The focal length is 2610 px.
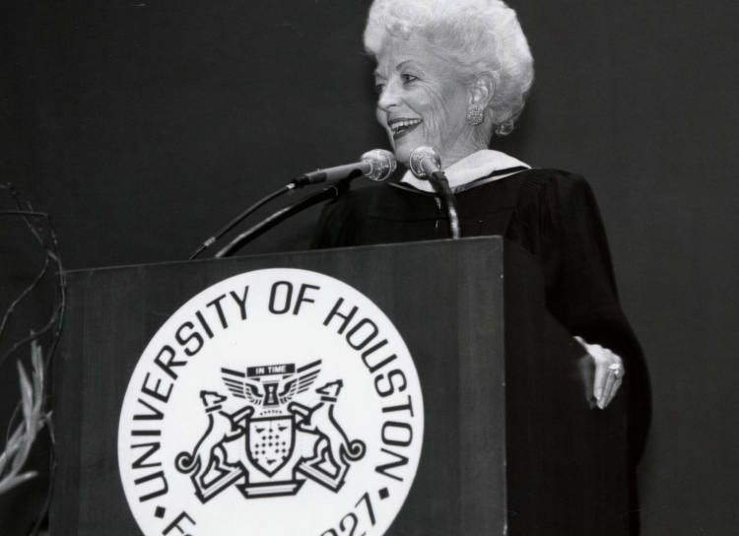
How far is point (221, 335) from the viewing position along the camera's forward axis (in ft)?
10.9

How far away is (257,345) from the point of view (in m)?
3.27

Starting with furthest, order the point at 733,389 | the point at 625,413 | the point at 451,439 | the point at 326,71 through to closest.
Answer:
the point at 326,71 → the point at 733,389 → the point at 625,413 → the point at 451,439

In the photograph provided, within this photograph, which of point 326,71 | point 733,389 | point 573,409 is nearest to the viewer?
point 573,409

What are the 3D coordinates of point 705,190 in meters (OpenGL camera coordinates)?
(0.75, 0.17, -5.84)

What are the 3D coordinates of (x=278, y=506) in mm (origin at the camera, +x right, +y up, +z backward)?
(-110, -287, -3133)

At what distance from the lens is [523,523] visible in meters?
3.09

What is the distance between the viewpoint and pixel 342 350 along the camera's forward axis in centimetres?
318

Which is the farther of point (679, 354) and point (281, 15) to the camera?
point (281, 15)

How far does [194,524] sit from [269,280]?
0.33 meters

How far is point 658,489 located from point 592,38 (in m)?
1.15

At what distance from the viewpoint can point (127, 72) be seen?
272 inches

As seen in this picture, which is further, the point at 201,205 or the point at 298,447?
the point at 201,205

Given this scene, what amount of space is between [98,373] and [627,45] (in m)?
2.87

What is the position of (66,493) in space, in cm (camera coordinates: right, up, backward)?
(-40, -30, -343)

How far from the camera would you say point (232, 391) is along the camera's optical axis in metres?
3.24

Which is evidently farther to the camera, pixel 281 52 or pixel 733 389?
pixel 281 52

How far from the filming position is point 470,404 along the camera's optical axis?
3.06 m

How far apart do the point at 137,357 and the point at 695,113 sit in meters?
2.74

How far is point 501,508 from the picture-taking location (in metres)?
2.97

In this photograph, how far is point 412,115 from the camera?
496cm

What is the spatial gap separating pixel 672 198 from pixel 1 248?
5.80ft

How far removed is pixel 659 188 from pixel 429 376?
2.87 m
